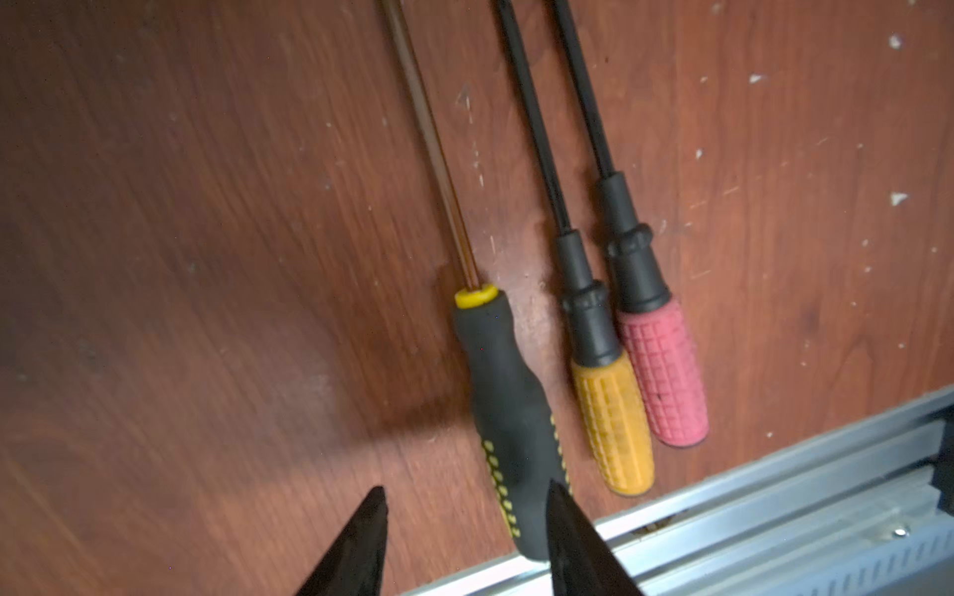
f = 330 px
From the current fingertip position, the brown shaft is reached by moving 0.6 cm to the left, 6.3 cm up and 4.1 cm forward.
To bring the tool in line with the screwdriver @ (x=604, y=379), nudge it right.
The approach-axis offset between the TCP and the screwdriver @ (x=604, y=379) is 2.8 cm.
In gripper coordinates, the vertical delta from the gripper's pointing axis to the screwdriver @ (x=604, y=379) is 1.5 cm up.
